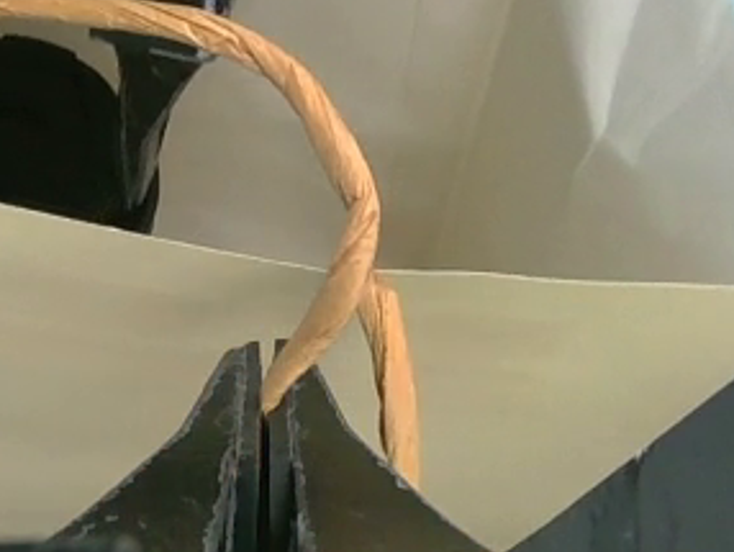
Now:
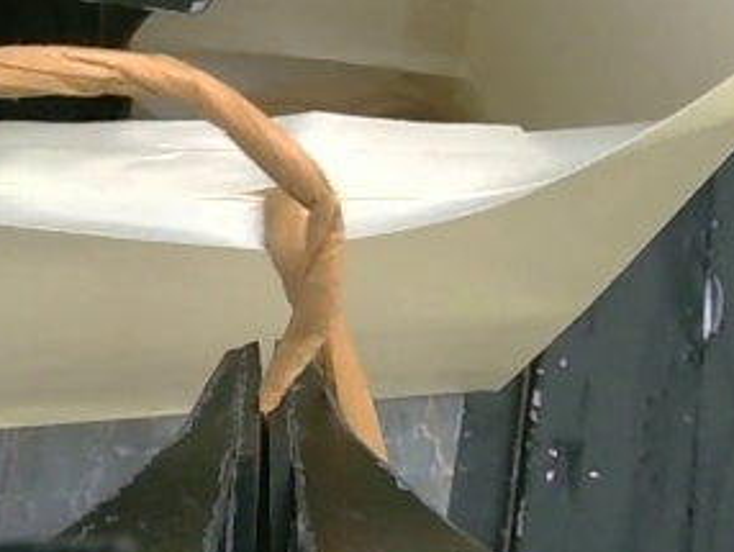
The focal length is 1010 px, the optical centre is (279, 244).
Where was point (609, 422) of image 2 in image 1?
[558, 541]
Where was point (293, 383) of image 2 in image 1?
on the gripper
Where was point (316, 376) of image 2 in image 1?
on the gripper
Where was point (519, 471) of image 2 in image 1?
out of view
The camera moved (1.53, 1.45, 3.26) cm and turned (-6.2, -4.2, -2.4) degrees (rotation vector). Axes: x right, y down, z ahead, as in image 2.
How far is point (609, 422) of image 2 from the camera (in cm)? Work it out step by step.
Same point in image 1: (558, 541)
Lens distortion: small
With the camera's turn undone = (558, 541) rotated by (6.2, 4.2, 2.4) degrees = (620, 444)
Shift in y = 444 - 422 = 22 px
Pixels from centre = 444 - 244 = 200 px
Depth = (focal length * move down - pixels from centre * move ahead) / shift = (1010 * 1.45 - 200 * 3.26) / 22 = (1464.5 - 652) / 22 = 812.5 / 22 = 36.9 cm
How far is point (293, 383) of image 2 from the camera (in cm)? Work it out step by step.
Same point in image 1: it moves with the camera, so can't triangulate
Depth: about 12.9 cm
